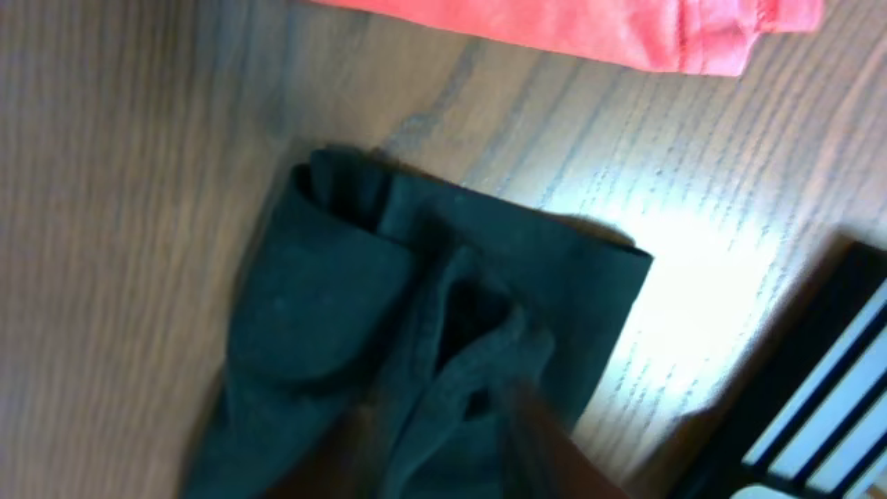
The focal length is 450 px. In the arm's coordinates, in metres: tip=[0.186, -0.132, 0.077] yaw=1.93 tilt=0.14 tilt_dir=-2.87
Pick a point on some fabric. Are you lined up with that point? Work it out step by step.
Fabric: pixel (430, 297)
Going straight down, the gripper lands at: (437, 288)
Offset right in the picture ≈ -0.002 m
Offset up in the picture ≈ -0.003 m
Picture right, in the arm's axes = (cos(yaw), sin(yaw)) = (cos(1.93), sin(1.93)) = (-0.352, 0.936)
Picture up, in the arm's axes = (-sin(yaw), cos(yaw)) = (-0.936, -0.352)
Move = offset right × picture right + offset up × picture up = -0.002 × (-0.352, 0.936) + (-0.003) × (-0.936, -0.352) = (0.004, -0.001) m
New position = tip + move = (0.186, -0.132) + (0.004, -0.001) = (0.190, -0.133) m
Distance to move = √(0.004² + (-0.001)²) = 0.004 m
Lined up (within 0.02 m)? 0.004 < 0.02, so yes
